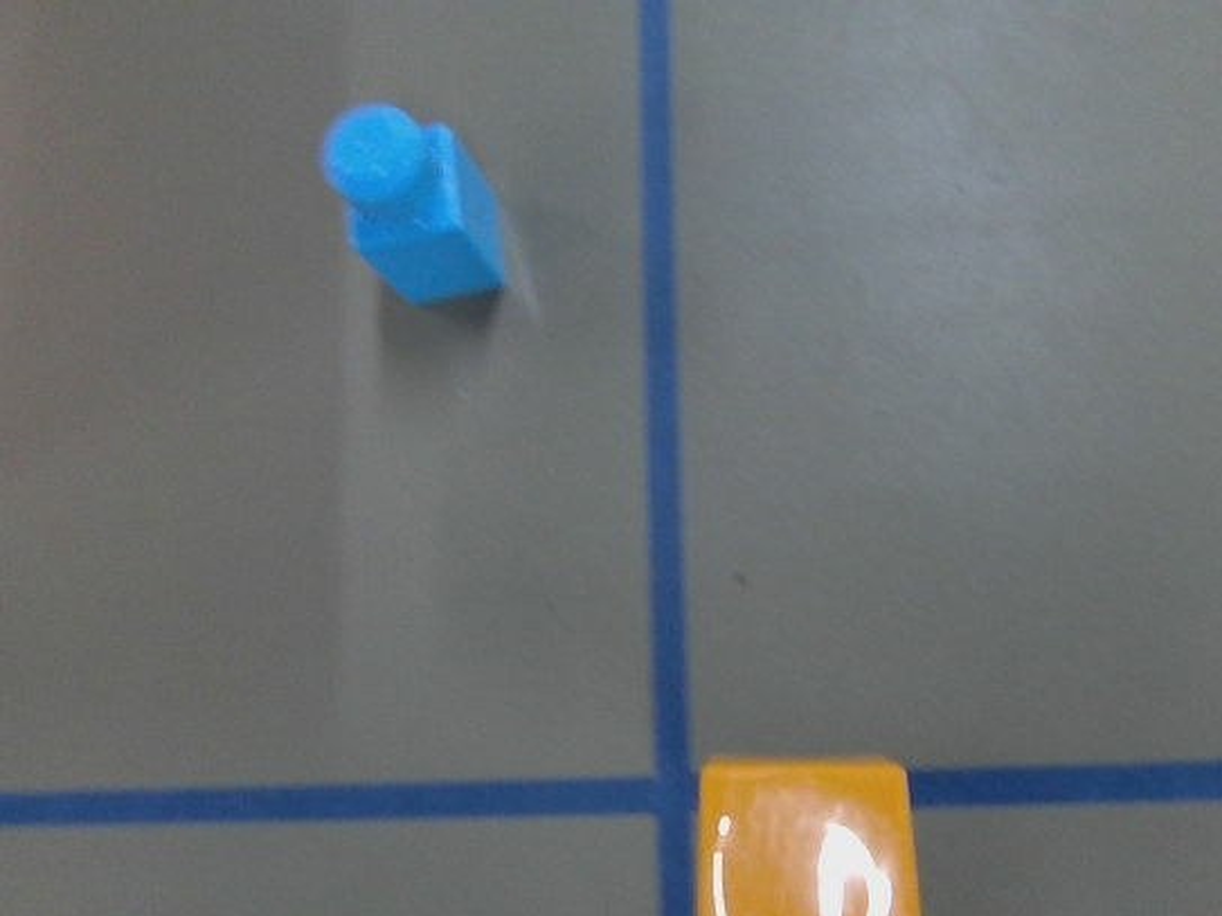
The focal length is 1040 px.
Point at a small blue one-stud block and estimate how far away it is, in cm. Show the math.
Location: (421, 212)
Endpoints: (378, 104), (452, 295)
Apparent span = sqrt((452 - 378)^2 + (295 - 104)^2) = 205 px
Actual span ≈ 5.7 cm
Depth = focal length * actual span / apparent span = 1040 * 5.7 / 205 = 28.9 cm
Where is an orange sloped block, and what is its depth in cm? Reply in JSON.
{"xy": [806, 887], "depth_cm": 14.7}
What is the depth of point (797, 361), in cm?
29.9
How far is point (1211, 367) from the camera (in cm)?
28.4
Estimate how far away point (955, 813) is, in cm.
27.2
